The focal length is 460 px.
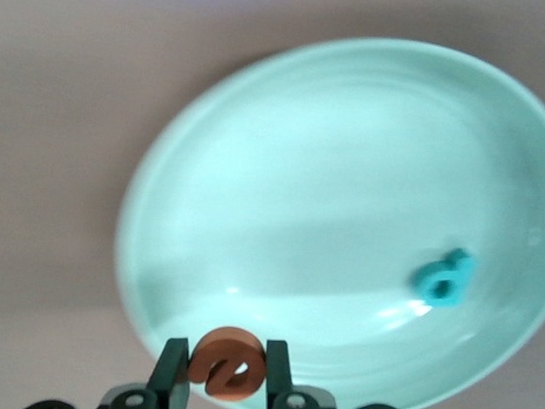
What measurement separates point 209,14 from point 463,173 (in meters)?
0.130

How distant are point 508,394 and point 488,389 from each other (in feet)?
0.047

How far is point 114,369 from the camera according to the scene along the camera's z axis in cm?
25.7

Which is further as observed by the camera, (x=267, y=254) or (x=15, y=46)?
(x=267, y=254)

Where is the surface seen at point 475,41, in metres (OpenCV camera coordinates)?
(0.081, -0.065, 0.183)

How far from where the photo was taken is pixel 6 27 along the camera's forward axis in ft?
0.562

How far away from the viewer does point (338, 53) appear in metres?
0.166

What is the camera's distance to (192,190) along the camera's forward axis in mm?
199

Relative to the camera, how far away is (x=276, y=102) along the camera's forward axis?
0.605 ft

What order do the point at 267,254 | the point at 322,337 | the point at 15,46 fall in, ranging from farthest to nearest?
1. the point at 322,337
2. the point at 267,254
3. the point at 15,46

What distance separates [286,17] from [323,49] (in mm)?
27

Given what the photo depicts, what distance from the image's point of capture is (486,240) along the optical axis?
22.3 cm

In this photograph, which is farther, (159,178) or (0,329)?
(0,329)

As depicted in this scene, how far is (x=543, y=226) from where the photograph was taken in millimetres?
208

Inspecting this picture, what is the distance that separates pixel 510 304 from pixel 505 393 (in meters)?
0.087

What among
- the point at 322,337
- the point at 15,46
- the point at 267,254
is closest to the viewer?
the point at 15,46

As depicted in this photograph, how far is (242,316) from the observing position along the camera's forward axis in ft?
0.772

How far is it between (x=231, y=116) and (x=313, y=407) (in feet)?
0.368

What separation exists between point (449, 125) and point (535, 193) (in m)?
0.051

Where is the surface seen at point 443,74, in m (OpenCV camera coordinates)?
(0.066, -0.051, 0.178)

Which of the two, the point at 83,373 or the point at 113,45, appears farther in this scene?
the point at 83,373

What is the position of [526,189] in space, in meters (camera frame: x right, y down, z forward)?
(0.113, -0.007, 0.205)

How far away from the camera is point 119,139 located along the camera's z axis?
0.194 m
